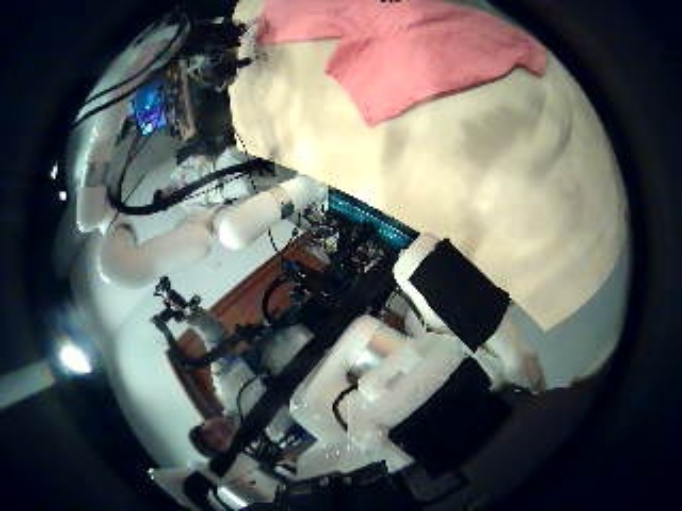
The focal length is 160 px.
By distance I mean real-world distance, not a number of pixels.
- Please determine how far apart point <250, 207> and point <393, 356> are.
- 404 mm
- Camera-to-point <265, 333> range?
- 637 mm
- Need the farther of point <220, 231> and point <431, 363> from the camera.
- Point <220, 231>
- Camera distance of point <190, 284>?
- 1293 mm
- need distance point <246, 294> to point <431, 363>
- 1639 mm
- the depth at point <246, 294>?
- 1422 mm
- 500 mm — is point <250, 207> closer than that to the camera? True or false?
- True
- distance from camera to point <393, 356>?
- 187 mm
